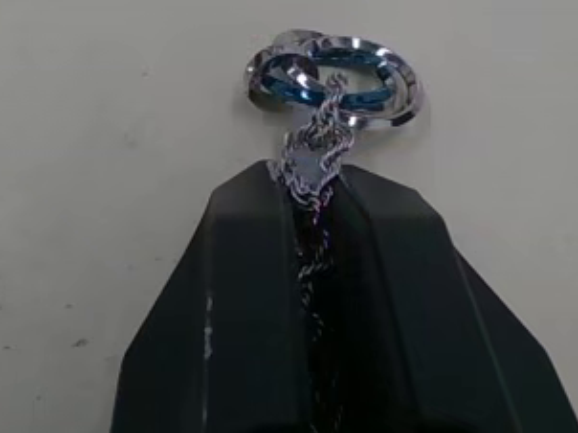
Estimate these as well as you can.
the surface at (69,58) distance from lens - 11.3 centimeters
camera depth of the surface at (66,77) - 11.1 centimeters
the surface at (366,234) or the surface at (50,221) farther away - the surface at (50,221)
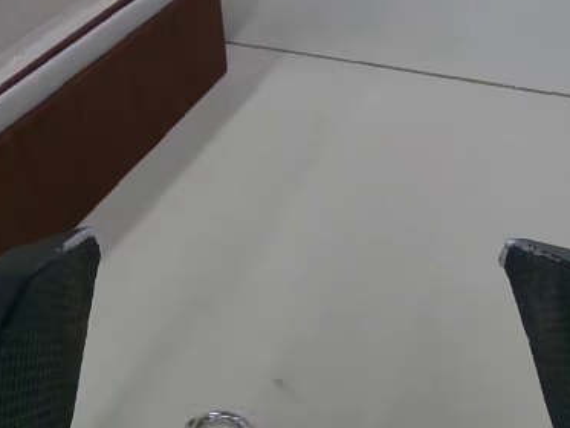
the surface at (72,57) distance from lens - 19.8 centimeters
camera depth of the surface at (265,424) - 15.7 centimeters
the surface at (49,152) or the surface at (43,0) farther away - the surface at (43,0)
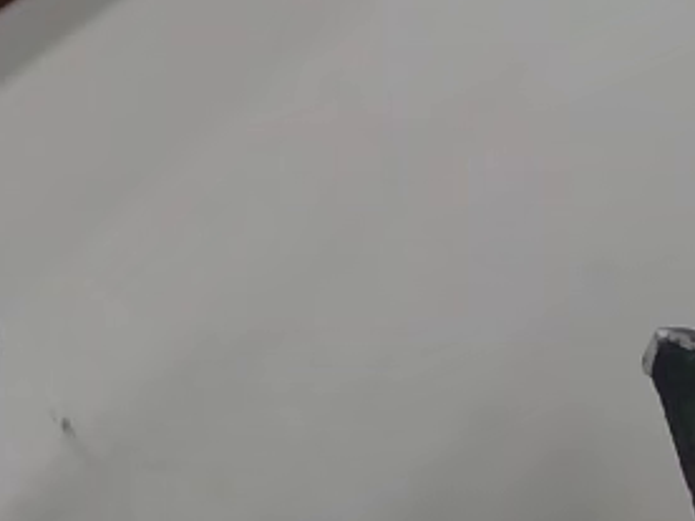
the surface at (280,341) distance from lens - 16.2 centimeters
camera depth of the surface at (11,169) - 19.3 centimeters
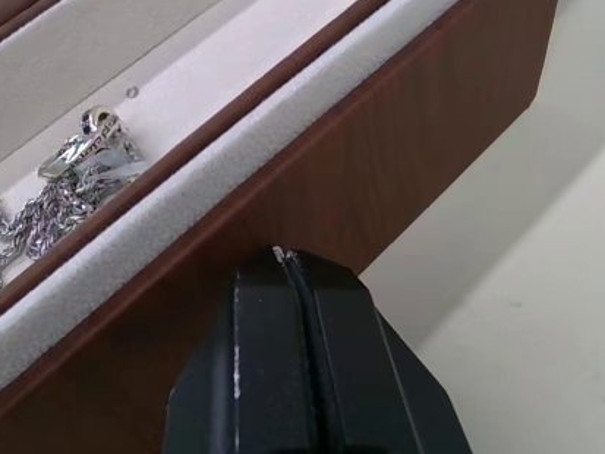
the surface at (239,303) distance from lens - 7.6 centimeters
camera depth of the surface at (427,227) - 14.1 centimeters
